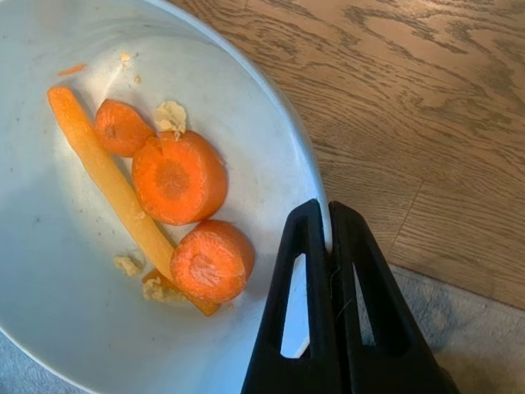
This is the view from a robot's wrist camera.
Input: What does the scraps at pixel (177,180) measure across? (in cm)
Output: Roughly 3.1 cm
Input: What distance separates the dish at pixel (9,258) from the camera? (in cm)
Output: Roughly 14.8 cm
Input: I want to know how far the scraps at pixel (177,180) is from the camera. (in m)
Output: Roughly 0.146 m
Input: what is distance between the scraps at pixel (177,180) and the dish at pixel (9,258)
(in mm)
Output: Roughly 61 mm
